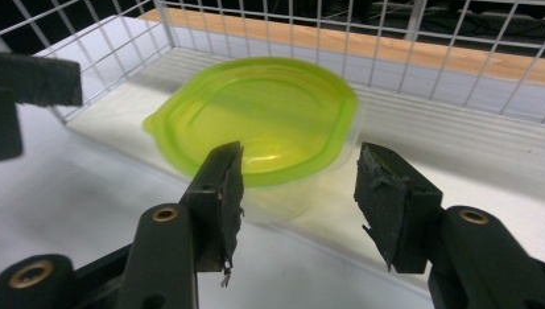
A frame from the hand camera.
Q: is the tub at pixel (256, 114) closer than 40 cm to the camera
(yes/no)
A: yes
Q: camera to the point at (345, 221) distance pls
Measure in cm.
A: 17.5
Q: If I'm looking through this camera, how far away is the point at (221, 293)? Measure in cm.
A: 16.5
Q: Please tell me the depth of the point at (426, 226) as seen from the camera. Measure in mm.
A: 74
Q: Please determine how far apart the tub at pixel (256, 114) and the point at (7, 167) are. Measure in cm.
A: 24.2
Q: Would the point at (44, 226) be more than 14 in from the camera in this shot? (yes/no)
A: no
